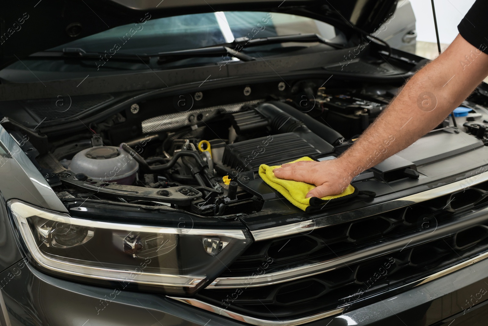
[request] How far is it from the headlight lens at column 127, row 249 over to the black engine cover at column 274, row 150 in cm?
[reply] 62 cm
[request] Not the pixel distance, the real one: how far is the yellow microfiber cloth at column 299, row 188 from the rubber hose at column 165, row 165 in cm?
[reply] 47 cm
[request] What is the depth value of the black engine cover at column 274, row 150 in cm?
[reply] 184 cm
